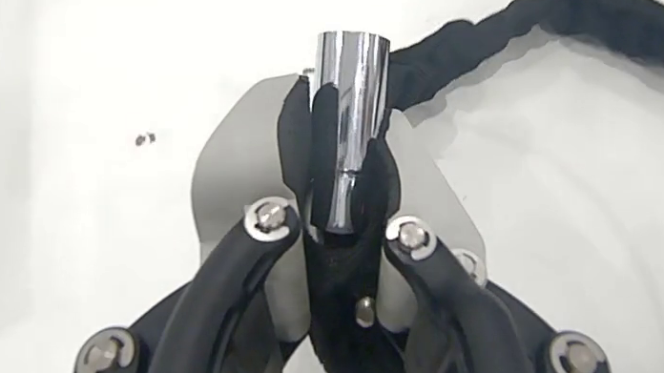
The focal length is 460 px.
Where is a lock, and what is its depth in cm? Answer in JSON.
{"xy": [355, 78], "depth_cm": 11.8}
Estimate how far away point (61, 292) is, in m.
0.173
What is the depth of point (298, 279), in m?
0.095
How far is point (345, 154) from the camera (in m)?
0.113
